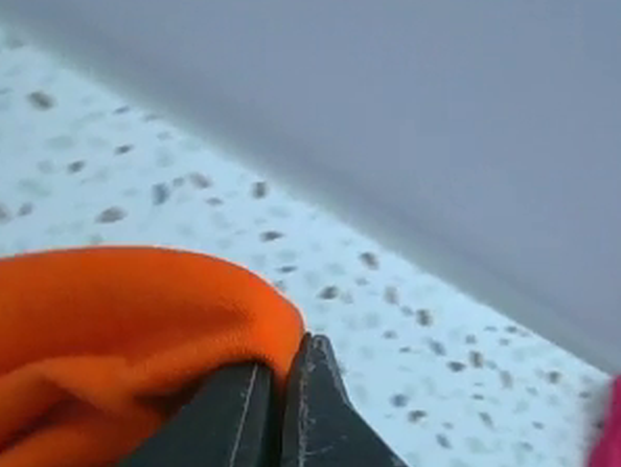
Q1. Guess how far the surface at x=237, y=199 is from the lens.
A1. Close to 73.7 cm.

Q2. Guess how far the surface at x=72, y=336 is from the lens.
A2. Close to 13.9 cm.

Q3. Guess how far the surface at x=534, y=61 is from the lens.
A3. Close to 65.0 cm.

